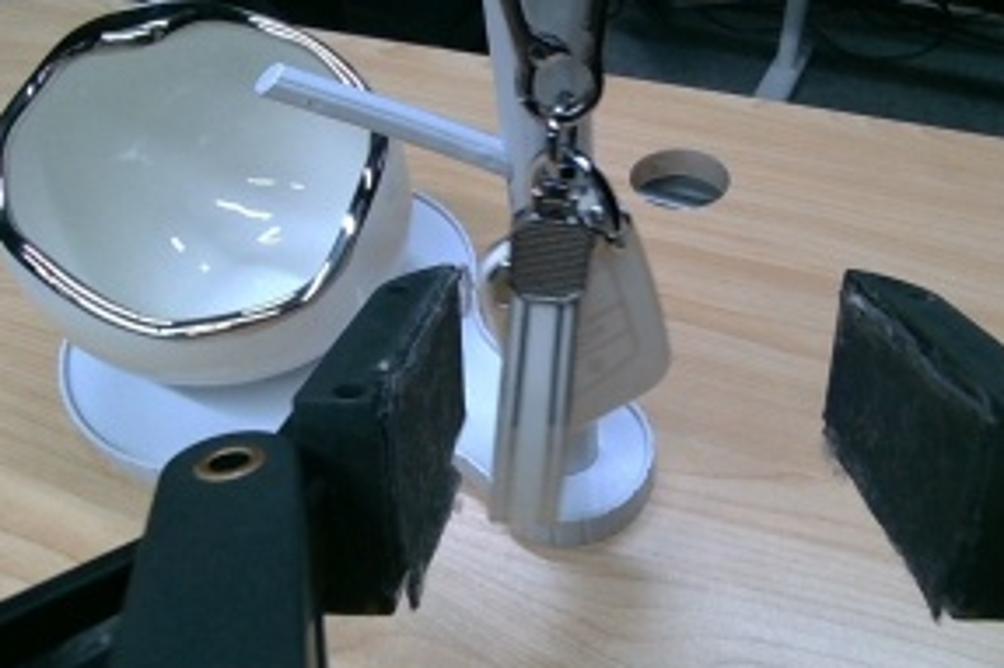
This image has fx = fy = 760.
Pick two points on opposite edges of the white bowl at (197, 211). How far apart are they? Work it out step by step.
Physical span ≈ 12.6 cm
Edges: (71, 336), (323, 45)
Span in the image = √((323 − 71)² + (336 − 45)²) = 385 px
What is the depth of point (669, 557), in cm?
24.5
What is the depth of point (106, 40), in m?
0.240
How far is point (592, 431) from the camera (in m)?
0.254
